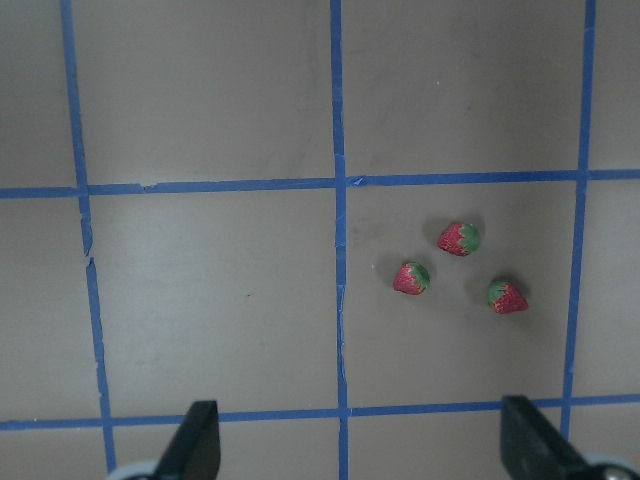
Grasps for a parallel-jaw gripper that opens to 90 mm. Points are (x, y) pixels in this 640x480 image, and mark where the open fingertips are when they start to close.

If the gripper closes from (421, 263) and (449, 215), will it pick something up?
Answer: No

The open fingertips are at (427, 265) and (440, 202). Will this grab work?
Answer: No

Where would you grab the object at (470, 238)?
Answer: [[443, 261], [469, 212]]

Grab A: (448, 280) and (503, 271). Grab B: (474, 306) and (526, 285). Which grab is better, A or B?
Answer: B

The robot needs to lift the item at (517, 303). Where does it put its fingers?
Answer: [[499, 269], [504, 317]]

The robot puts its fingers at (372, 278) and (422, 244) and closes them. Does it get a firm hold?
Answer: No

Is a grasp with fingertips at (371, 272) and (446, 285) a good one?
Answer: Yes

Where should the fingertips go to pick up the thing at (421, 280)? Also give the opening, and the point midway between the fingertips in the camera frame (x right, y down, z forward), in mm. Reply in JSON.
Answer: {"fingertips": [[387, 297], [430, 258]], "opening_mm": 56, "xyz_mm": [86, 36, 457]}

